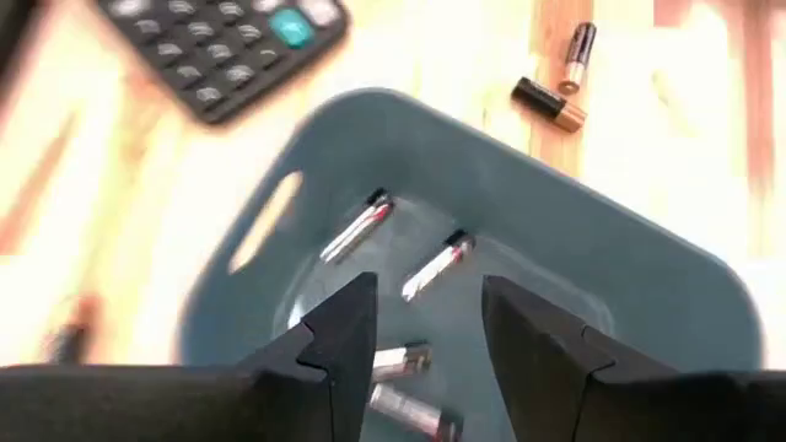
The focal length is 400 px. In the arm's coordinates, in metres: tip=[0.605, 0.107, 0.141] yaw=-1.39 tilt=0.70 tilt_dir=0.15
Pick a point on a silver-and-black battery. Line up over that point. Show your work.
Silver-and-black battery: at (405, 361)
Spot straight below the gripper: (412, 331)
Gap right in the image ≈ -0.004 m
Gap up in the image ≈ -0.016 m
Image right, in the arm's axes = (cos(yaw), sin(yaw)) = (cos(-1.39), sin(-1.39)) = (0.180, -0.984)
Image up, in the arm's axes = (-sin(yaw), cos(yaw)) = (0.984, 0.180)
Move = gap right * image right + gap up * image up = -0.004 * (0.180, -0.984) + (-0.016) * (0.984, 0.180) = (-0.016, 0.001) m
Target = tip + move = (0.605, 0.107) + (-0.016, 0.001) = (0.589, 0.108) m
Distance to move = sqrt((-0.016)^2 + 0.001^2) = 0.016 m
Already lined up (within 0.02 m)? 0.016 < 0.02, so yes
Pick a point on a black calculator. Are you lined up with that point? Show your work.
Black calculator: at (225, 48)
Spot straight below the gripper: (412, 331)
Gap right in the image ≈ -0.109 m
Gap up in the image ≈ 0.158 m
Image right, in the arm's axes = (cos(yaw), sin(yaw)) = (cos(-1.39), sin(-1.39)) = (0.180, -0.984)
Image up, in the arm's axes = (-sin(yaw), cos(yaw)) = (0.984, 0.180)
Move = gap right * image right + gap up * image up = -0.109 * (0.180, -0.984) + 0.158 * (0.984, 0.180) = (0.136, 0.136) m
Target = tip + move = (0.605, 0.107) + (0.136, 0.136) = (0.741, 0.243) m
Distance to move = sqrt(0.136^2 + 0.136^2) = 0.192 m
Lined up (within 0.02 m)? 0.192 >= 0.02, so no
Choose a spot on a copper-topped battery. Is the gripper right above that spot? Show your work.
Copper-topped battery: at (577, 60)
Spot straight below the gripper: (412, 331)
Gap right in the image ≈ 0.111 m
Gap up in the image ≈ 0.170 m
Image right, in the arm's axes = (cos(yaw), sin(yaw)) = (cos(-1.39), sin(-1.39)) = (0.180, -0.984)
Image up, in the arm's axes = (-sin(yaw), cos(yaw)) = (0.984, 0.180)
Move = gap right * image right + gap up * image up = 0.111 * (0.180, -0.984) + 0.170 * (0.984, 0.180) = (0.187, -0.079) m
Target = tip + move = (0.605, 0.107) + (0.187, -0.079) = (0.792, 0.028) m
Distance to move = sqrt(0.187^2 + (-0.079)^2) = 0.203 m
Lined up (within 0.02 m)? 0.203 >= 0.02, so no
